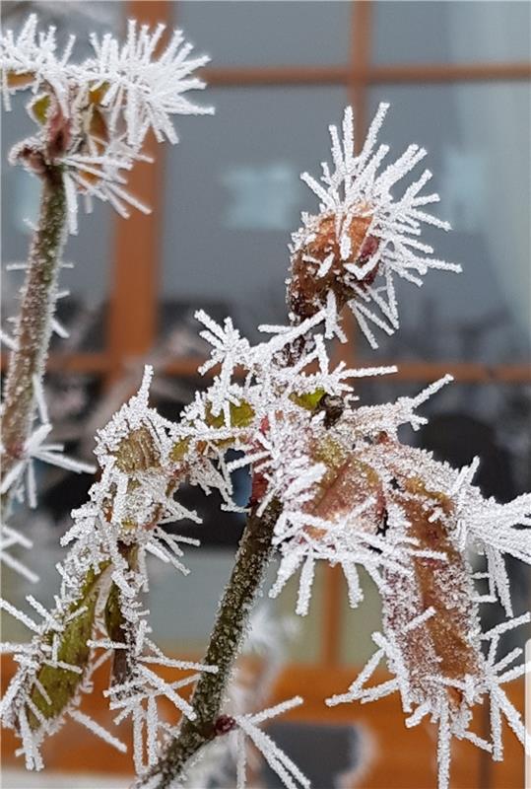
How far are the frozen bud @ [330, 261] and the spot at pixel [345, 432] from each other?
2.2 cm
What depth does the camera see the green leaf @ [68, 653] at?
22.8 cm
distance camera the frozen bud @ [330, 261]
21.1 cm
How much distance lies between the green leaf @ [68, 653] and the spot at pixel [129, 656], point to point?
0.9 cm
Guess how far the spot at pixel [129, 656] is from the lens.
22.6 cm
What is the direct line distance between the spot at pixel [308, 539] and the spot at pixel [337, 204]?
4.8 cm
